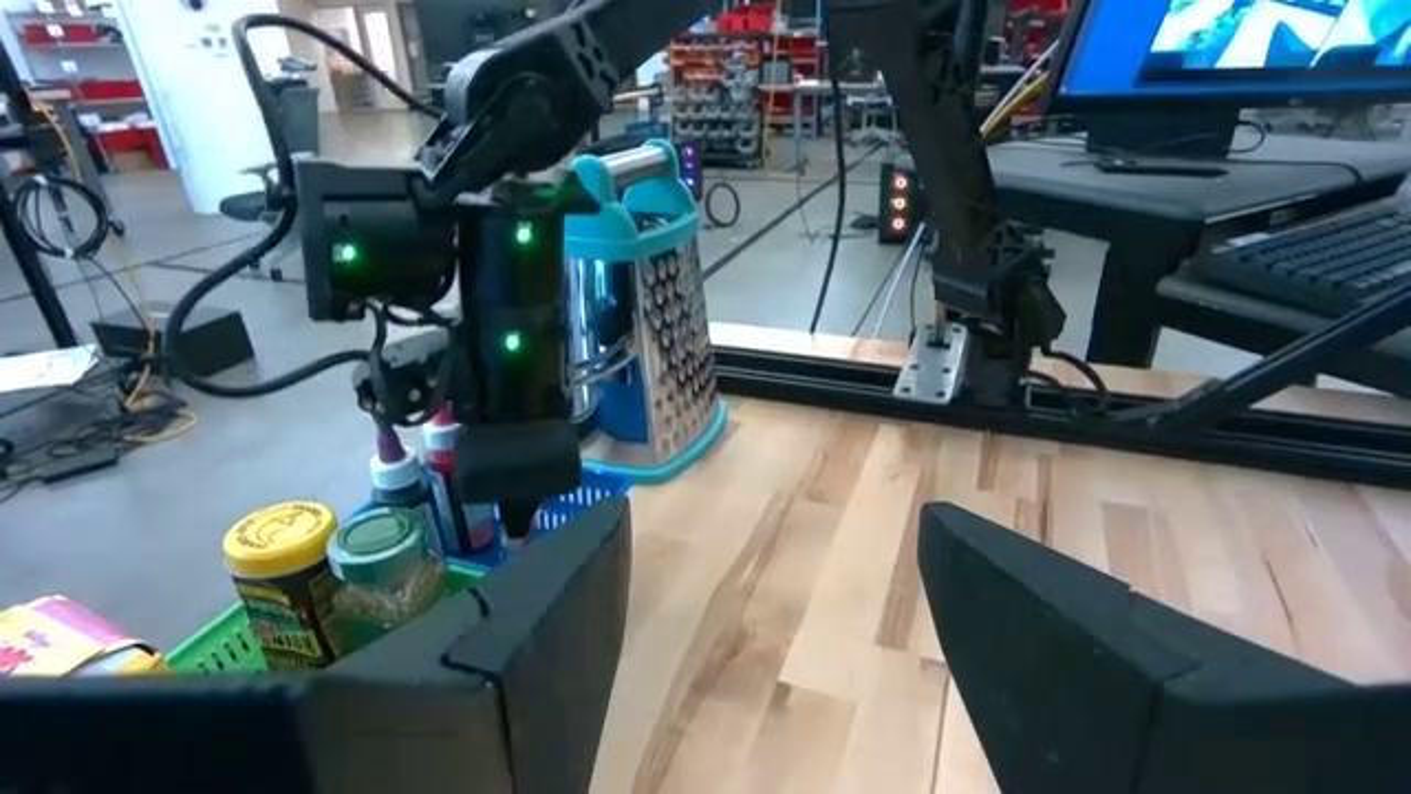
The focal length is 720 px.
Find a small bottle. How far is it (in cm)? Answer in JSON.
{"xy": [393, 466], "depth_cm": 41.9}
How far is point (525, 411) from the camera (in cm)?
39.1
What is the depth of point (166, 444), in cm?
241.2
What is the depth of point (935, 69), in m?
0.47
